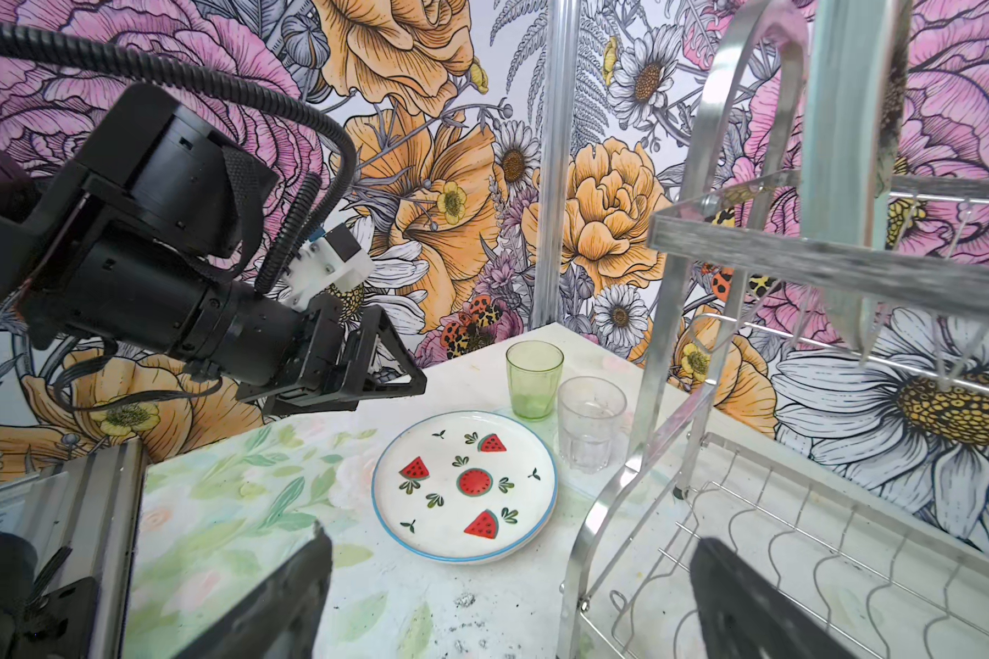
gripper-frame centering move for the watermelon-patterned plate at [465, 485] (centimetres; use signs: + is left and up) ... (+4.8, -23.1)
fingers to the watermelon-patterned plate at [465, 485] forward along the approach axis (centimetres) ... 24.9
